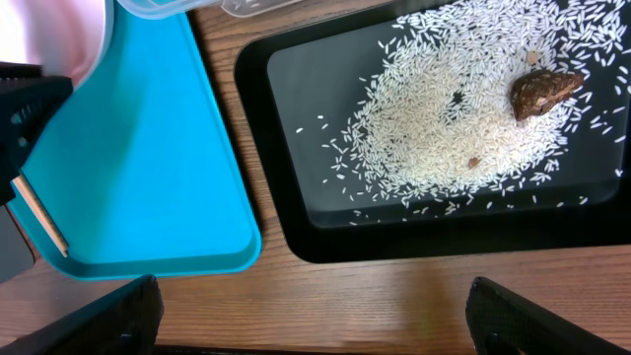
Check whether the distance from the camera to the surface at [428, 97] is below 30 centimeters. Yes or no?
yes

